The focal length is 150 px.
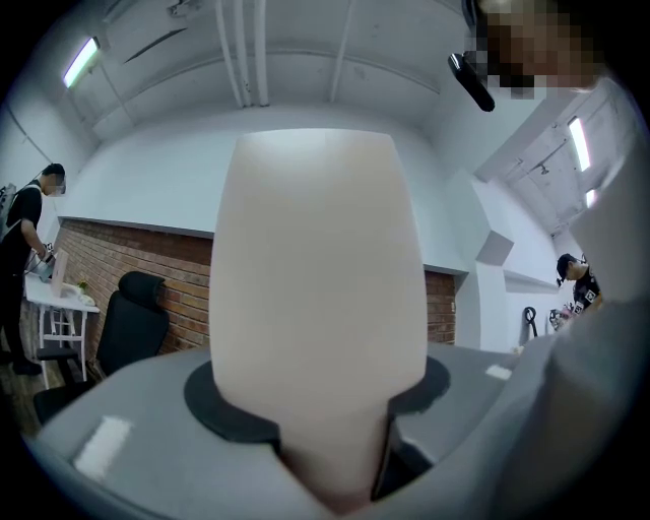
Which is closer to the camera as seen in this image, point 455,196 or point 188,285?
point 188,285

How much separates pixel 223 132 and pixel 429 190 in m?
1.622

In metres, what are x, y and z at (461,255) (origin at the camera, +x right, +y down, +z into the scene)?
(0.887, -0.017, 0.793)

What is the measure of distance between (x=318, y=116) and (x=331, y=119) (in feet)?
0.393

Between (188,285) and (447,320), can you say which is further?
(447,320)

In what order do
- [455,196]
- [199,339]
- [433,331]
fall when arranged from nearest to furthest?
[199,339] → [433,331] → [455,196]

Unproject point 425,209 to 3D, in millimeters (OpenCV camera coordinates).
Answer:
(648, -311, 856)

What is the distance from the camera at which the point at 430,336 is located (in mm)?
737

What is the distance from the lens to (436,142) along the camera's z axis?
3.789 feet

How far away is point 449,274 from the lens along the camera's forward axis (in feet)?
2.913

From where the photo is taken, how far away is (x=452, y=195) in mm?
925

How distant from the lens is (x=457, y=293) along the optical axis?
827 mm

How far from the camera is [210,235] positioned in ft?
2.140

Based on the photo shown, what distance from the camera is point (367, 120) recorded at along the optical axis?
113.4 cm

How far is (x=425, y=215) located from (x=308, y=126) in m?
1.081

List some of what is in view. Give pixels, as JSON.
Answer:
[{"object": "folder", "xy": [319, 296]}]

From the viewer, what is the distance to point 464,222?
0.812 m

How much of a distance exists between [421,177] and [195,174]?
5.143 feet
